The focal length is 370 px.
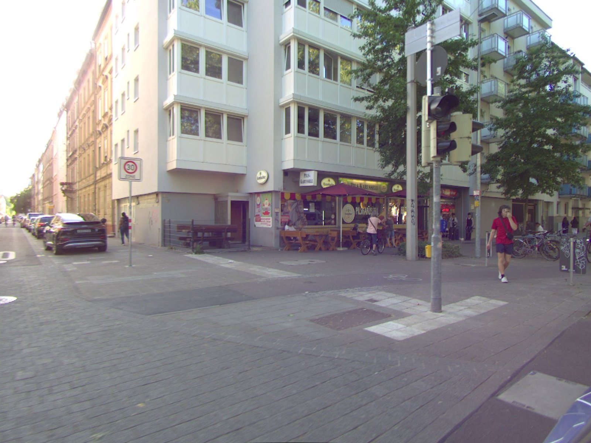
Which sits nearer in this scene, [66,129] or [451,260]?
[451,260]

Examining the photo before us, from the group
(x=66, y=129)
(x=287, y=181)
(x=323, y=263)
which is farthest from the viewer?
(x=66, y=129)

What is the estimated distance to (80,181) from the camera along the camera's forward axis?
120 feet

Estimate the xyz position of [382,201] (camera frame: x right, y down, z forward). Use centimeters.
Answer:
(497, -110, 2101)

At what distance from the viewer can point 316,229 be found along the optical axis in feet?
56.4

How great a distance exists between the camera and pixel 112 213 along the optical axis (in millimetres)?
25333

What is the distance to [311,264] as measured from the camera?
35.8ft

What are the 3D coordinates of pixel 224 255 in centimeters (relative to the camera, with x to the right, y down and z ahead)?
(-253, 117, 1312)

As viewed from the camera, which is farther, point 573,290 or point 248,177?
point 248,177

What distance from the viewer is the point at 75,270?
9.69 meters

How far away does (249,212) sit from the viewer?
17.7 meters

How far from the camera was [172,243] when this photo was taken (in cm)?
1562

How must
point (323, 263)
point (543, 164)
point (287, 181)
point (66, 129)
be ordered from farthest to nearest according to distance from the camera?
point (66, 129)
point (543, 164)
point (287, 181)
point (323, 263)

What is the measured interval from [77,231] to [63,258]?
398 centimetres

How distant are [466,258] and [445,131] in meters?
8.24

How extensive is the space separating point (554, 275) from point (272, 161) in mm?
10713

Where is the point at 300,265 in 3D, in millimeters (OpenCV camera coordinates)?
(154, 1233, 10750)

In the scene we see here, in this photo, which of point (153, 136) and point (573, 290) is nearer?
point (573, 290)

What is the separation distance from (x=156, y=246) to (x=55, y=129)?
52908 millimetres

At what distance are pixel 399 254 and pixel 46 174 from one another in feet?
267

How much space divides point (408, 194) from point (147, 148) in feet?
40.3

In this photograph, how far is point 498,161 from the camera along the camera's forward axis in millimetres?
19685

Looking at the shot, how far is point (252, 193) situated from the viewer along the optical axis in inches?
694
